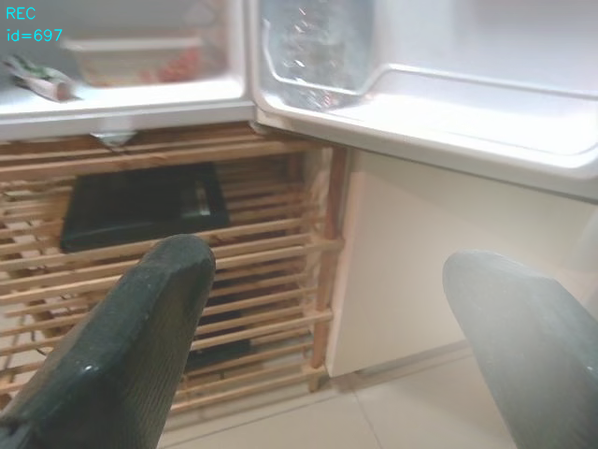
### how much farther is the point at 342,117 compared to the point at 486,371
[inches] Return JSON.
{"estimate_in": 10.9}

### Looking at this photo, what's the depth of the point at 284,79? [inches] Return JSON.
{"estimate_in": 14.8}

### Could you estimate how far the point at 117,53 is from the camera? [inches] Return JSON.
{"estimate_in": 21.0}

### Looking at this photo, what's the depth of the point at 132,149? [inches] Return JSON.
{"estimate_in": 19.6}

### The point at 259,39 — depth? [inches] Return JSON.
{"estimate_in": 14.3}

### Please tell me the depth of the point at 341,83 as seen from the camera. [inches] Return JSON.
{"estimate_in": 15.6}

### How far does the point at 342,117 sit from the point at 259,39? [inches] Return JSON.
{"estimate_in": 4.3}

